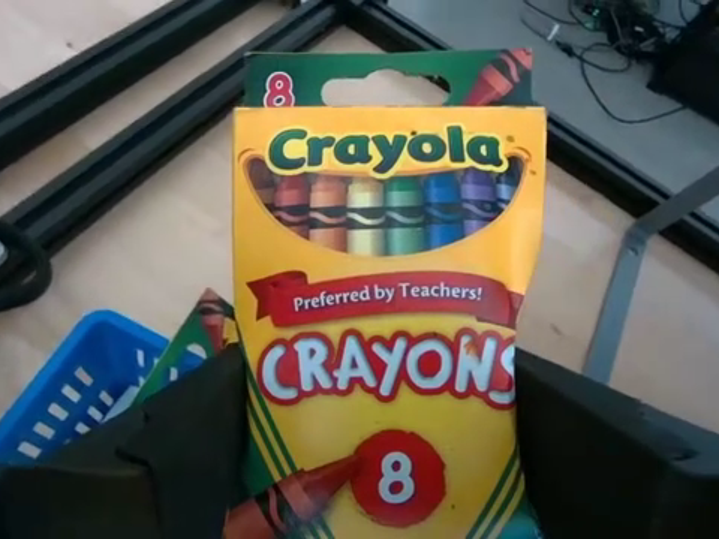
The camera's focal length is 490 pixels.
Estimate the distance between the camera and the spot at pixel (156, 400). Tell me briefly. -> 73 millimetres from the camera.
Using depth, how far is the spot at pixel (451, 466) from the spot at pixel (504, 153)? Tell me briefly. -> About 61 millimetres, straight-line.
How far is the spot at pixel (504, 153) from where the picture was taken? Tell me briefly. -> About 99 millimetres.
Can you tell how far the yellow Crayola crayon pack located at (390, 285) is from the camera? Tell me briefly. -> Estimated at 92 millimetres.
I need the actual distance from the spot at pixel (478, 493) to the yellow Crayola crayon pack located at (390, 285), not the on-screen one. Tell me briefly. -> About 41 millimetres apart.
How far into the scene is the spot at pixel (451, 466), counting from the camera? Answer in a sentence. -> It's 89 millimetres away.
